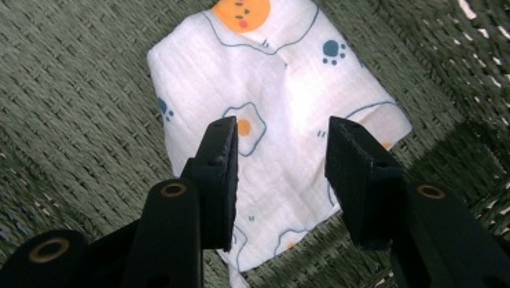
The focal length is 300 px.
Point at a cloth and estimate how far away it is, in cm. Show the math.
Location: (256, 62)
Edge pixels: (185, 21), (335, 212)
Apparent size = sqrt((335 - 185)^2 + (212 - 21)^2) = 243 px
Real size ≈ 15.2 cm
Depth = focal length * real size / apparent size = 300 * 15.2 / 243 = 18.8 cm
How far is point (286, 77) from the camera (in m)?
0.19
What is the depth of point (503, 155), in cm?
19.3
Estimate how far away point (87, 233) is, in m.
0.21
